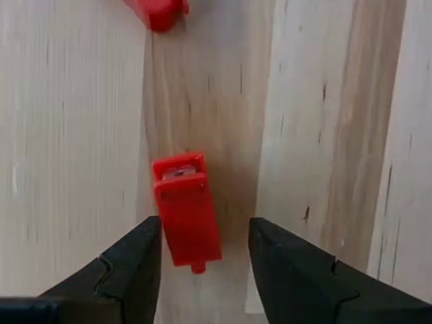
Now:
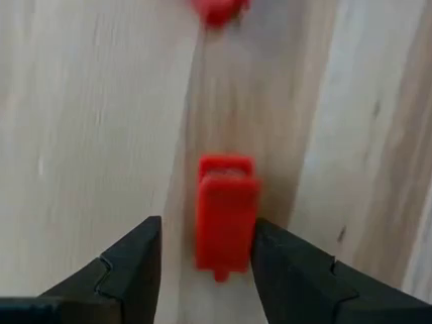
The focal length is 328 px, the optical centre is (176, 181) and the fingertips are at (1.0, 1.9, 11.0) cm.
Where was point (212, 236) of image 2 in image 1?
[180, 231]
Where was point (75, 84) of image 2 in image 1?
[36, 101]
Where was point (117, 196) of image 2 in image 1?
[90, 199]
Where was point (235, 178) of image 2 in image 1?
[191, 175]
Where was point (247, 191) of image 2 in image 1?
[204, 186]
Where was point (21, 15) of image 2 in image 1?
out of view
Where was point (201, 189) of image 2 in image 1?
[160, 187]
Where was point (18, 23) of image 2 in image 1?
out of view
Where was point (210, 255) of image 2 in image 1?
[183, 250]
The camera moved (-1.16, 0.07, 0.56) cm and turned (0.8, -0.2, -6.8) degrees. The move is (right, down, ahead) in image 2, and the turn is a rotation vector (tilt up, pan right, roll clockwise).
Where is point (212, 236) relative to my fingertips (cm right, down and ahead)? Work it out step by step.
Match in image 1: (180, 231)
Lens distortion: small
With the camera's turn undone = (180, 231) rotated by (-0.8, 0.2, 6.8) degrees = (175, 236)
Parallax in x = 175 - 212 = -37 px
Pixels from centre = 175 - 176 = -1 px
Depth = (focal length × move right - pixels from centre × move ahead) / parallax = (328 × (-1.16) - (-1) × 0.56) / (-37) = (-380.48 - (-0.56)) / (-37) = -379.92 / (-37) = 10.3 cm
Right of the camera = (x - centre x) × depth / focal length = (212 - 176) × 10.3 / 328 = 1.1 cm
Down from the camera = (y - centre y) × depth / focal length = (236 - 181) × 10.3 / 328 = 1.7 cm
Offset = (right, down, depth) - fingertips = (1.1, 1.7, 10.3) - (1.0, 1.9, 11.0) = (0.1, -0.2, -0.7) cm
Between the fingers? yes
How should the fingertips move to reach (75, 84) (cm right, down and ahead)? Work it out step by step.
Match in image 1: (36, 101)
Lens distortion: small
With the camera's turn undone = (36, 101) rotated by (-0.8, 0.2, 6.8) degrees = (48, 90)
Parallax in x = 48 - 75 = -27 px
Pixels from centre = 48 - 176 = -128 px
Depth = (focal length × move right - pixels from centre × move ahead) / parallax = (328 × (-1.16) - (-128) × 0.56) / (-27) = (-380.48 - (-71.68)) / (-27) = -308.8 / (-27) = 11.4 cm
Right of the camera = (x - centre x) × depth / focal length = (75 - 176) × 11.4 / 328 = -3.5 cm
Down from the camera = (y - centre y) × depth / focal length = (84 - 181) × 11.4 / 328 = -3.4 cm
Offset = (right, down, depth) - fingertips = (-3.5, -3.4, 11.4) - (1.0, 1.9, 11.0) = (-4.5, -5.3, 0.4) cm
Between the fingers? no
